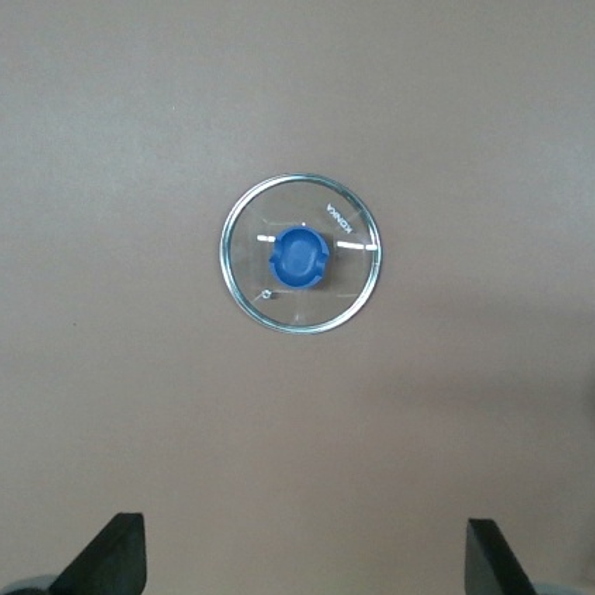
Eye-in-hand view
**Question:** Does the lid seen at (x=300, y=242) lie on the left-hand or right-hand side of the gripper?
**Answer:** left

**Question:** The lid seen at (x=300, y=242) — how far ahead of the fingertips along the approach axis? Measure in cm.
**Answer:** 37.1 cm

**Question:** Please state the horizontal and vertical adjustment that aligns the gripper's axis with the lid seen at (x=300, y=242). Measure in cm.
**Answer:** 2.9 cm to the left / 12.7 cm up

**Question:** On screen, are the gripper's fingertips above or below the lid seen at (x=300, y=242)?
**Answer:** below

